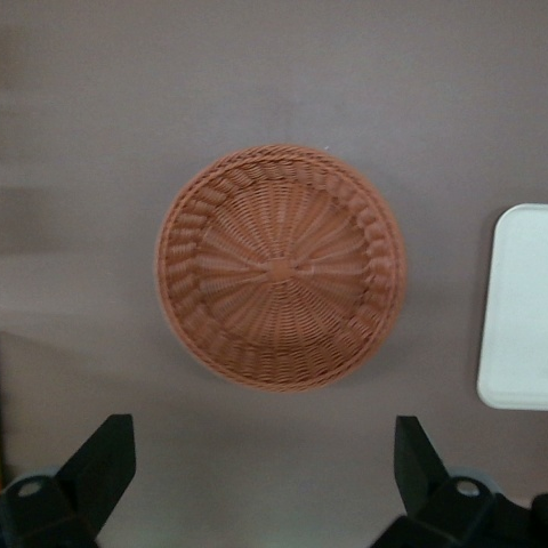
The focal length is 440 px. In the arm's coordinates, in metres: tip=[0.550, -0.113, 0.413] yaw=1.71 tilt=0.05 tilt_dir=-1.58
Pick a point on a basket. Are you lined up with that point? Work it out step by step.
Basket: pixel (279, 266)
Spot straight below the gripper: (306, 271)
Gap right in the image ~ -0.034 m
Gap up in the image ~ 0.007 m
Image right, in the arm's axes = (cos(yaw), sin(yaw)) = (cos(1.71), sin(1.71)) = (-0.139, 0.990)
Image up, in the arm's axes = (-sin(yaw), cos(yaw)) = (-0.990, -0.139)
Move = gap right * image right + gap up * image up = -0.034 * (-0.139, 0.990) + 0.007 * (-0.990, -0.139) = (-0.002, -0.035) m
Target = tip + move = (0.550, -0.113) + (-0.002, -0.035) = (0.548, -0.148) m
Distance to move = sqrt((-0.002)**2 + (-0.035)**2) = 0.035 m
Lined up (within 0.02 m)? 0.035 >= 0.02, so no
